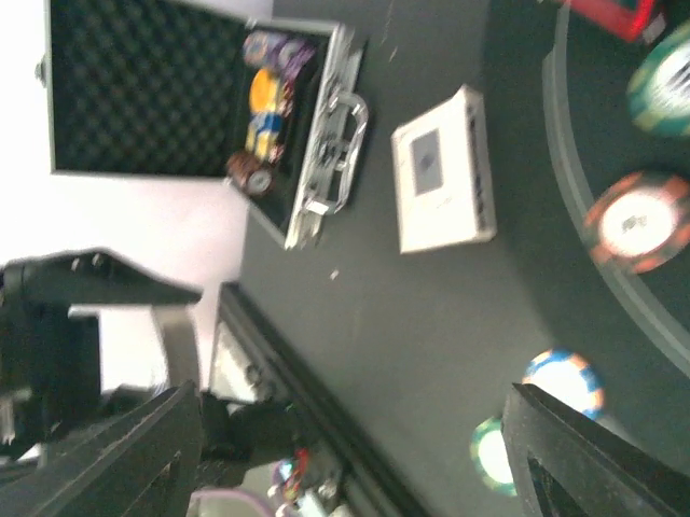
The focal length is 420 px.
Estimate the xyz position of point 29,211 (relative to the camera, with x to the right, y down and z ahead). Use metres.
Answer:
(-0.395, -0.061, 0.530)

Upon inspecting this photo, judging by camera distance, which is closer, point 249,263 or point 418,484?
point 418,484

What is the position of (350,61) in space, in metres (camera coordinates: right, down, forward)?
(0.009, -0.174, 0.369)

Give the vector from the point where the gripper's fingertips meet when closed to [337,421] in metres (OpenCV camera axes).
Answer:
(-0.005, 0.125, 0.317)

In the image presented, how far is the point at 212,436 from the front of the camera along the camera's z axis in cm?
38.5

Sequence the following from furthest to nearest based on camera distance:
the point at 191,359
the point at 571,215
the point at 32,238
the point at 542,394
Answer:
the point at 32,238 > the point at 571,215 > the point at 191,359 > the point at 542,394

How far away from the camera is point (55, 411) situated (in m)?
0.23

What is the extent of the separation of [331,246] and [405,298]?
119 millimetres

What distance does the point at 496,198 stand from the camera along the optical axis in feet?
0.84

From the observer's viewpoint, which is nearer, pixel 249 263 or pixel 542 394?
pixel 542 394

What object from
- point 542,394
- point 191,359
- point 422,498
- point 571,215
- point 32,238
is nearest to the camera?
point 542,394

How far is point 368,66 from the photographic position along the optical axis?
36.7 centimetres

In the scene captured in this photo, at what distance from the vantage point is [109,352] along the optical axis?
652 mm

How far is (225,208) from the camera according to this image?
2.174ft

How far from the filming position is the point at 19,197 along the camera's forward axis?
51.9 cm

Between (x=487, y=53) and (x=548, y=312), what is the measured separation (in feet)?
0.53

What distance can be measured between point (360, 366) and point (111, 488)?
32.9 cm

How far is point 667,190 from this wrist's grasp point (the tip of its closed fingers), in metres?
0.16

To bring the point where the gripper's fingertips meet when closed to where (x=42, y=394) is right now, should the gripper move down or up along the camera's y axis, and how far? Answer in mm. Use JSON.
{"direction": "down", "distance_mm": 36}

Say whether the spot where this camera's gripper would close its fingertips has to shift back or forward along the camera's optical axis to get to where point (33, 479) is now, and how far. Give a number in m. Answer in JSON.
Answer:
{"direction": "back", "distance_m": 0.040}

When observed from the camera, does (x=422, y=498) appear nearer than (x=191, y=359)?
No

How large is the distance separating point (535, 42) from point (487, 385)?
20.2cm

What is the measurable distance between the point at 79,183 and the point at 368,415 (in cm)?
47.0

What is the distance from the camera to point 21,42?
470mm

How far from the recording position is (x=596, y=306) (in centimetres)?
20.6

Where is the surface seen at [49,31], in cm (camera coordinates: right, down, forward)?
(-28.2, -22.1, 40.3)

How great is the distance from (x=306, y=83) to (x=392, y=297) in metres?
0.22
